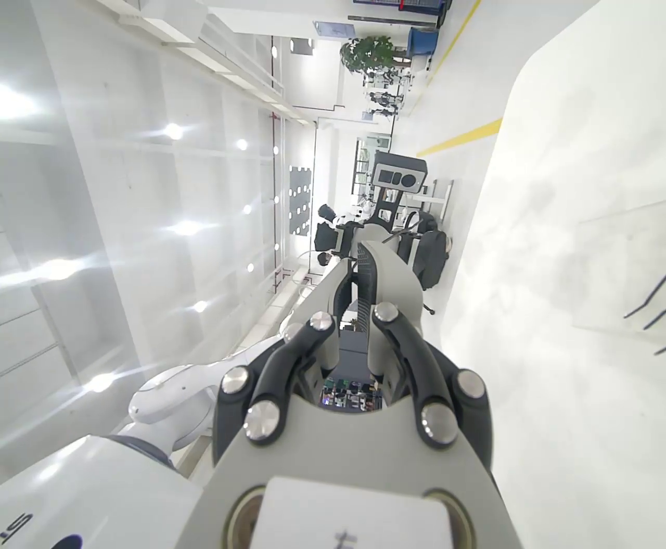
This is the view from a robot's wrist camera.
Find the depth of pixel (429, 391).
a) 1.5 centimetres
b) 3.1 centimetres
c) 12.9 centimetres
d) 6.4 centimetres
d
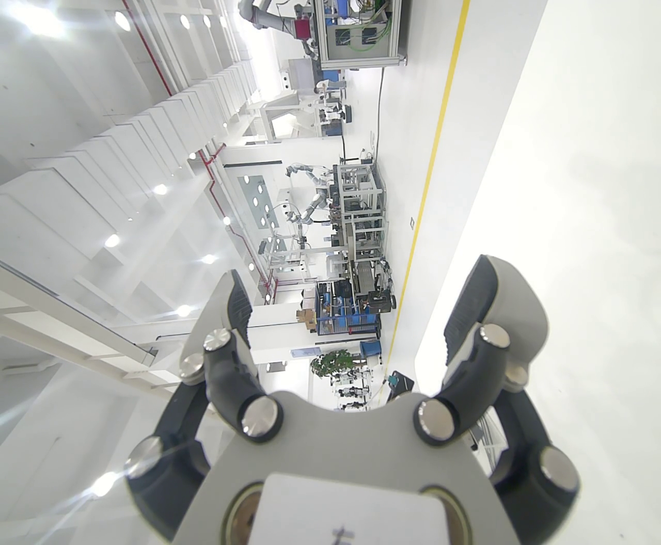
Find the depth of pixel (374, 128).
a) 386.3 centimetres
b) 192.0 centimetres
a
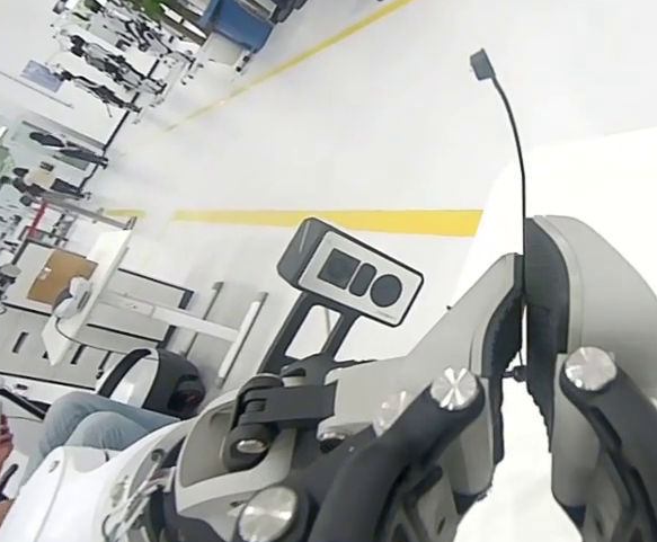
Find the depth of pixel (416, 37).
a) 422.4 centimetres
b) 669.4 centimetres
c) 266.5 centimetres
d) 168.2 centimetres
c
